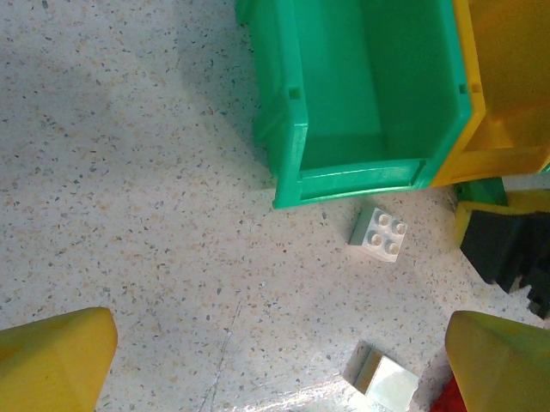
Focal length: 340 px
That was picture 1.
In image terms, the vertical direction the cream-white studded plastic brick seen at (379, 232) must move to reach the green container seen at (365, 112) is up.
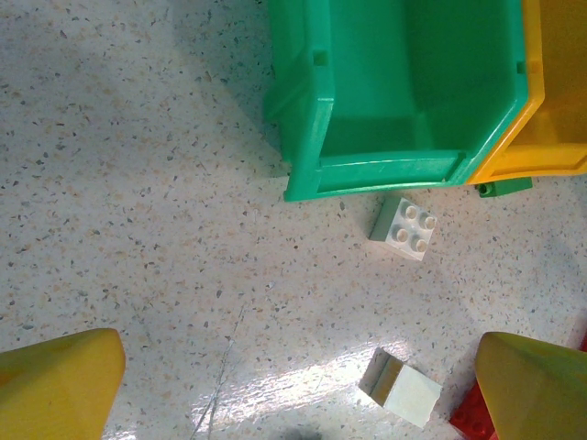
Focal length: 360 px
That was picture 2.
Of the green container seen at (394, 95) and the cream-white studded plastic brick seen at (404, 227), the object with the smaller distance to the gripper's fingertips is the cream-white studded plastic brick.
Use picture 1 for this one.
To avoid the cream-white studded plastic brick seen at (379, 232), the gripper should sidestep left.
